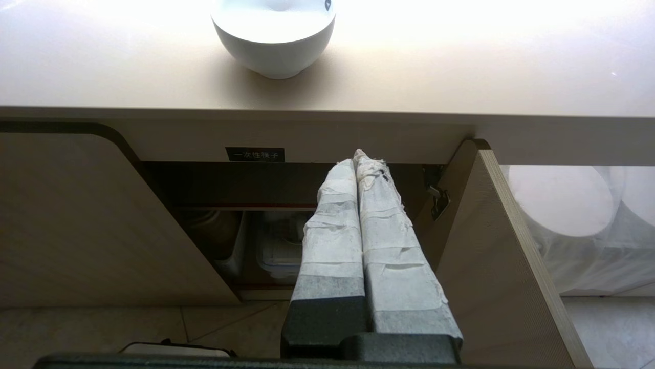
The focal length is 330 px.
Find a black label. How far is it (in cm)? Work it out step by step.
Location: (255, 155)
Edge pixels: (227, 154), (284, 155)
Size in the image = √((284 − 227)² + (155 − 154)²) = 57 px
Physical size ≈ 7.0 cm
Distance = focal length × physical size ÷ size in the image = 330 × 7.0 ÷ 57 = 40.5 cm
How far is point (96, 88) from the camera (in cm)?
32.2
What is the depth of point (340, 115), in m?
0.333
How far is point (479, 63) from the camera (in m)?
0.372
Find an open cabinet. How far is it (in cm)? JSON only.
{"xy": [77, 215], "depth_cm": 51.5}
